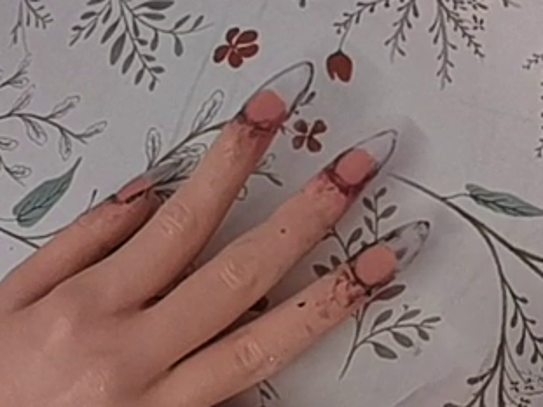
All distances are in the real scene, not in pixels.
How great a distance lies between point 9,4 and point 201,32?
0.111 metres

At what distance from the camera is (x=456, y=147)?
176mm

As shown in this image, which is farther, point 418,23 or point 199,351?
point 418,23

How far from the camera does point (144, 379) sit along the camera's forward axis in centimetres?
15.6

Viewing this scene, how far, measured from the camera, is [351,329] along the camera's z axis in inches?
6.70

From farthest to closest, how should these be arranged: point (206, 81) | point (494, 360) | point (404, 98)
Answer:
point (206, 81)
point (404, 98)
point (494, 360)

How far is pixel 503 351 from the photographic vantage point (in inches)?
6.13

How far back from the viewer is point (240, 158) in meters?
0.165

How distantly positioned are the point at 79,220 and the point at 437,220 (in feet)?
0.370

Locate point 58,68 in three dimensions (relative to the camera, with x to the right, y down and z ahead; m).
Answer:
(-0.089, -0.054, 0.231)

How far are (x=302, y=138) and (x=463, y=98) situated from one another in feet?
0.175

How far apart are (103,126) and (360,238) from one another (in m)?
0.105

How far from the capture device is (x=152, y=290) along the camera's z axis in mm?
167

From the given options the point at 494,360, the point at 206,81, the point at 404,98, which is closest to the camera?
the point at 494,360

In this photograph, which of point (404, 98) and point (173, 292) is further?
point (404, 98)

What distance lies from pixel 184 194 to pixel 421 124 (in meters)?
0.076

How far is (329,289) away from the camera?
15.7cm

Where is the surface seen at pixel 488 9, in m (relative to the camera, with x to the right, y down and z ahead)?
(0.073, -0.066, 0.186)

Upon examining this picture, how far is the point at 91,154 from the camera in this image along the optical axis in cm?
21.4

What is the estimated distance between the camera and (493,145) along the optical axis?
0.566 feet

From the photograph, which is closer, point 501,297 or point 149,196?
point 501,297

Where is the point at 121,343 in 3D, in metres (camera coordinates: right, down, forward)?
(-0.041, 0.038, 0.157)

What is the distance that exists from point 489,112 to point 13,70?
0.638 ft
